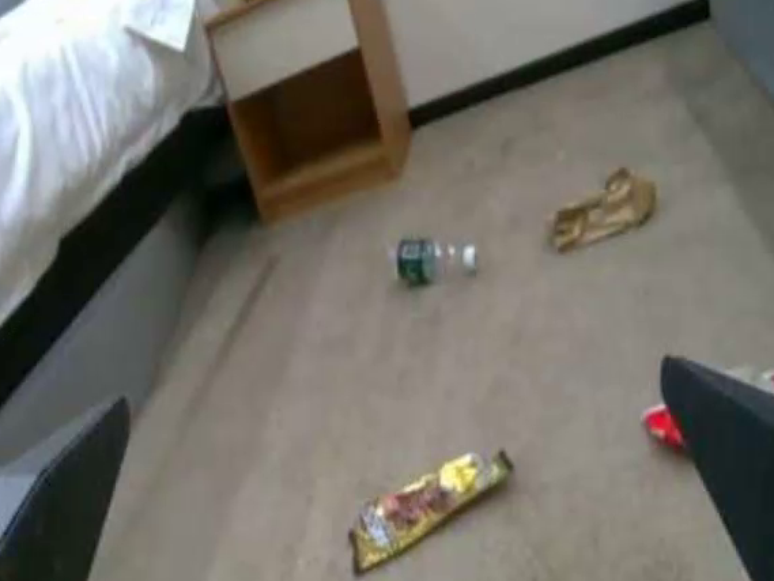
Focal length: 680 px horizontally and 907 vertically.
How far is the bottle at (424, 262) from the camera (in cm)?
125.5
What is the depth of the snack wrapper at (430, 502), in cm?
77.9
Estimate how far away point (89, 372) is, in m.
1.216
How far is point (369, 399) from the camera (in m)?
1.054
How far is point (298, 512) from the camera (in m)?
0.916
